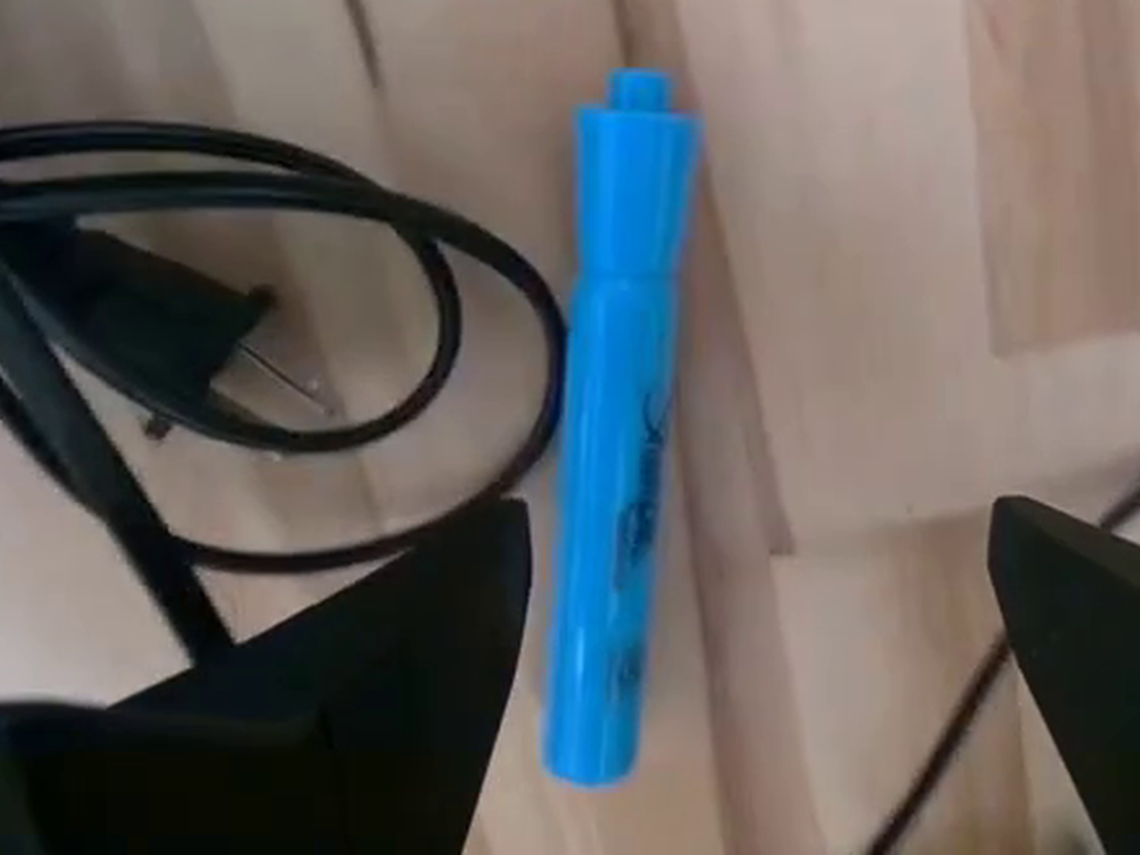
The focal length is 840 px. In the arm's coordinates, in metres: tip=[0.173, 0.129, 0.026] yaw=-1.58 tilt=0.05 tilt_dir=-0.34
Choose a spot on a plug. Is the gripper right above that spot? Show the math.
Plug: pixel (164, 319)
Spot straight below the gripper: (746, 433)
Gap right in the image ≈ -0.086 m
Gap up in the image ≈ 0.026 m
Image right, in the arm's axes = (cos(yaw), sin(yaw)) = (cos(-1.58), sin(-1.58)) = (-0.009, -1.000)
Image up, in the arm's axes = (-sin(yaw), cos(yaw)) = (1.000, -0.009)
Move = gap right × image right + gap up × image up = -0.086 × (-0.009, -1.000) + 0.026 × (1.000, -0.009) = (0.027, 0.086) m
Goal = tip + move = (0.173, 0.129) + (0.027, 0.086) = (0.200, 0.215) m
Length of the move = √(0.027² + 0.086²) = 0.090 m
Lined up (within 0.02 m)? 0.090 ≥ 0.02, so no
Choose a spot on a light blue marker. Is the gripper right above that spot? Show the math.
Light blue marker: pixel (638, 141)
Spot straight below the gripper: (746, 433)
Gap right in the image ≈ -0.017 m
Gap up in the image ≈ 0.051 m
Image right, in the arm's axes = (cos(yaw), sin(yaw)) = (cos(-1.58), sin(-1.58)) = (-0.009, -1.000)
Image up, in the arm's axes = (-sin(yaw), cos(yaw)) = (1.000, -0.009)
Move = gap right × image right + gap up × image up = -0.017 × (-0.009, -1.000) + 0.051 × (1.000, -0.009) = (0.051, 0.017) m
Goal = tip + move = (0.173, 0.129) + (0.051, 0.017) = (0.224, 0.146) m
Length of the move = √(0.051² + 0.017²) = 0.054 m
Lined up (within 0.02 m)? 0.054 ≥ 0.02, so no
